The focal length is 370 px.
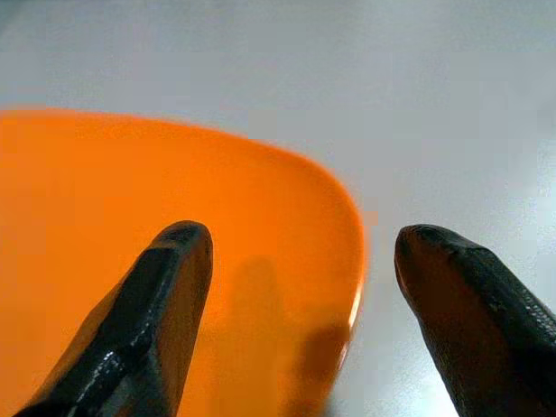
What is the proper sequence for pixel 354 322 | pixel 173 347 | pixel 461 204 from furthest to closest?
pixel 461 204, pixel 354 322, pixel 173 347

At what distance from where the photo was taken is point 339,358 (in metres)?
0.116

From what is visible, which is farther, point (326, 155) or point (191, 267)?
point (326, 155)

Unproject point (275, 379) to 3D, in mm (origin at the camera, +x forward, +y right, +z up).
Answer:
(113, -1, -53)

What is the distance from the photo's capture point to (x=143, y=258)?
0.244ft

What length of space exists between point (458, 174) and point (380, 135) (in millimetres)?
47

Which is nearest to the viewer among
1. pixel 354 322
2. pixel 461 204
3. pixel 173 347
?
pixel 173 347

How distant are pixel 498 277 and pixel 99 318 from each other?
0.071m

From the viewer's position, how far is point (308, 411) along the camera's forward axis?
4.21 inches

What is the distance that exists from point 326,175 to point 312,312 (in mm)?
71

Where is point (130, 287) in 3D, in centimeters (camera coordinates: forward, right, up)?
(6.6, -2.7, -1.4)

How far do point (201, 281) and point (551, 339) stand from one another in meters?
0.070

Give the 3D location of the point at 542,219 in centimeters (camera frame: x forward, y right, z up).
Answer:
(15.8, 11.4, -0.5)

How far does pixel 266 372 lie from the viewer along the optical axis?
11.4 centimetres

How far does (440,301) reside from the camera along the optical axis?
0.081 meters

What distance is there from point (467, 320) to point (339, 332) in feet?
0.184

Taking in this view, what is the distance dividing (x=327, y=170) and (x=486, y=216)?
0.073m

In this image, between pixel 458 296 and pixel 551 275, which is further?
pixel 551 275

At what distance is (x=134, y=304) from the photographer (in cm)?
6.3

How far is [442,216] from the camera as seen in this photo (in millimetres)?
156

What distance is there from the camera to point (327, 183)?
0.170m

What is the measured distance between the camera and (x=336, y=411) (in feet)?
0.348

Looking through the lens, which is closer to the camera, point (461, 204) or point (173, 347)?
point (173, 347)
